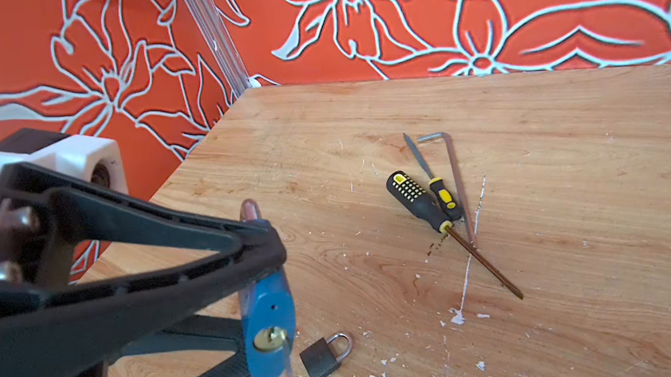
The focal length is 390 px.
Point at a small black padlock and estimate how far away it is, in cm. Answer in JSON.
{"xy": [323, 356], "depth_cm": 36.6}
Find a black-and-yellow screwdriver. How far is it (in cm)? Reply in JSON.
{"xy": [417, 197], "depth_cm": 42.6}
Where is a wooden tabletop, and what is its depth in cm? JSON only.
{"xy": [667, 322], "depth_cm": 28.9}
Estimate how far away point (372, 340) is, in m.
0.370
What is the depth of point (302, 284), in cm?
44.5
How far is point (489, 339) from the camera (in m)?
0.330
